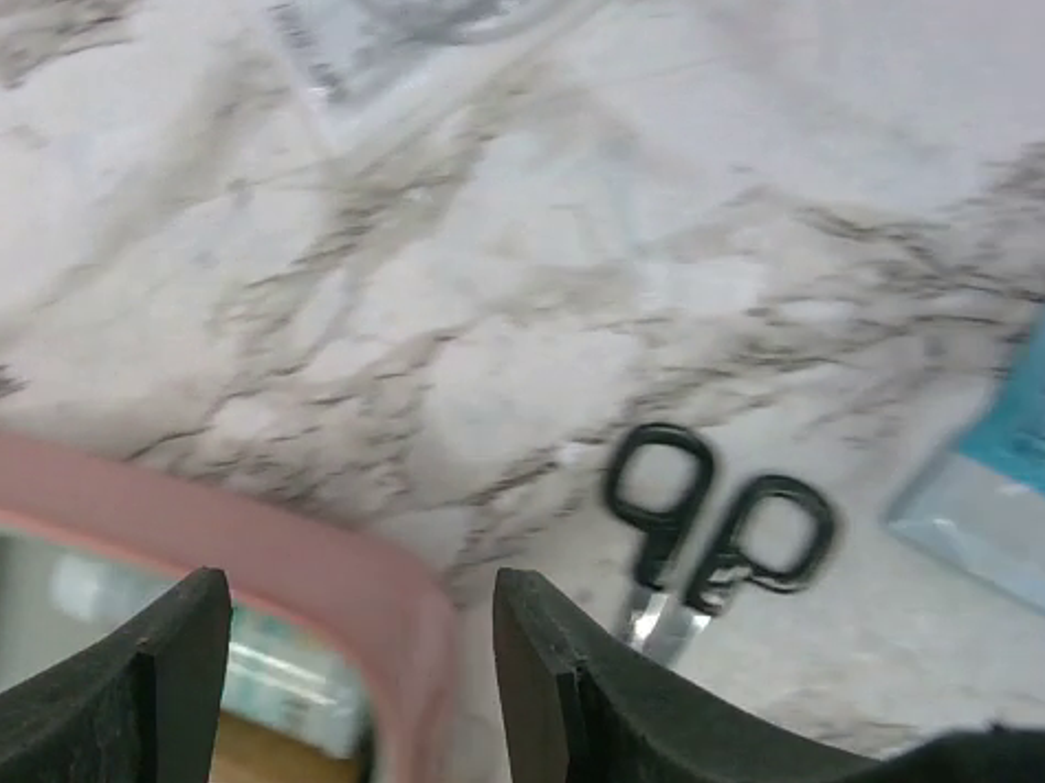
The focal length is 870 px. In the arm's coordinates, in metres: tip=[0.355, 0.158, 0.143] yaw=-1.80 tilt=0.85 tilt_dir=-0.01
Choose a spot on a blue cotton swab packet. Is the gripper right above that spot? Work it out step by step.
Blue cotton swab packet: pixel (1004, 506)
Where the gripper would land: (467, 512)
Gap right in the picture ≈ 0.147 m
Gap up in the picture ≈ 0.005 m
Picture right, in the arm's axes = (cos(yaw), sin(yaw)) = (cos(-1.80), sin(-1.80)) = (-0.227, -0.974)
Picture up, in the arm's axes = (-sin(yaw), cos(yaw)) = (0.974, -0.227)
Move = gap right × picture right + gap up × picture up = 0.147 × (-0.227, -0.974) + 0.005 × (0.974, -0.227) = (-0.028, -0.144) m
Goal = tip + move = (0.355, 0.158) + (-0.028, -0.144) = (0.327, 0.014) m
Length of the move = √((-0.028)² + (-0.144)²) = 0.147 m
Lined up (within 0.02 m)? 0.147 ≥ 0.02, so no
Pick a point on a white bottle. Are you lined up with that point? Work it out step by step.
White bottle: pixel (291, 685)
Where the gripper would land: (467, 512)
Gap right in the picture ≈ -0.039 m
Gap up in the picture ≈ -0.042 m
Picture right, in the arm's axes = (cos(yaw), sin(yaw)) = (cos(-1.80), sin(-1.80)) = (-0.227, -0.974)
Picture up, in the arm's axes = (-sin(yaw), cos(yaw)) = (0.974, -0.227)
Move = gap right × picture right + gap up × picture up = -0.039 × (-0.227, -0.974) + (-0.042) × (0.974, -0.227) = (-0.032, 0.048) m
Goal = tip + move = (0.355, 0.158) + (-0.032, 0.048) = (0.323, 0.206) m
Length of the move = √((-0.032)² + 0.048²) = 0.058 m
Lined up (within 0.02 m)? 0.058 ≥ 0.02, so no
